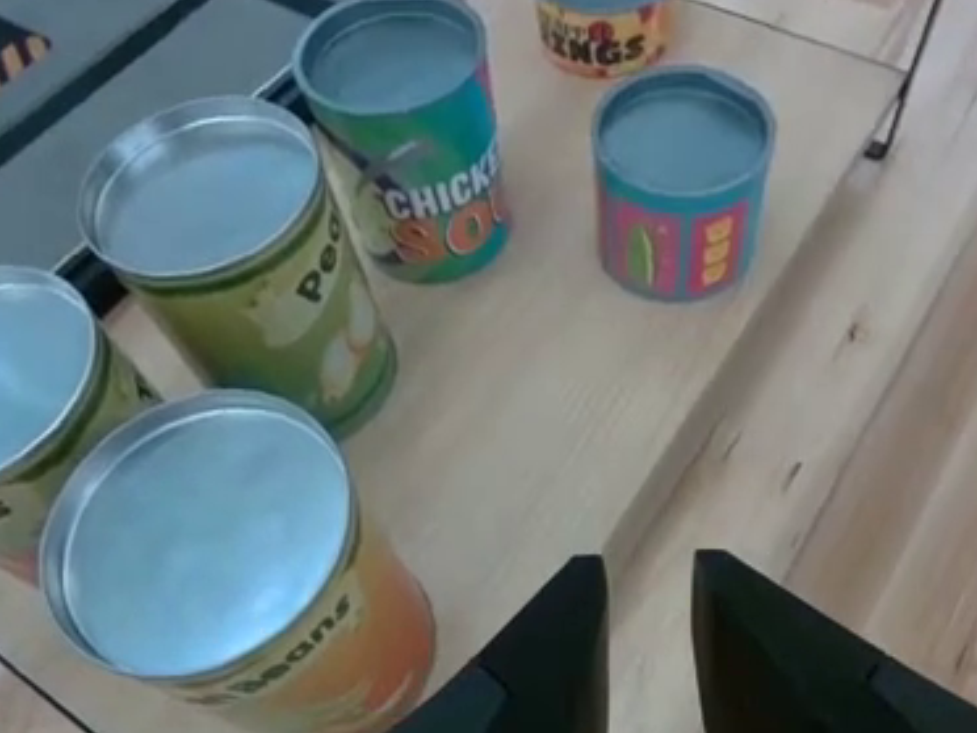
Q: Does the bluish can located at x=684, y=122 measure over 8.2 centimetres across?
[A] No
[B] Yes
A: [A]
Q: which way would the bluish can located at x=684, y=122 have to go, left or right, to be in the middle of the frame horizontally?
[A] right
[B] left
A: [B]
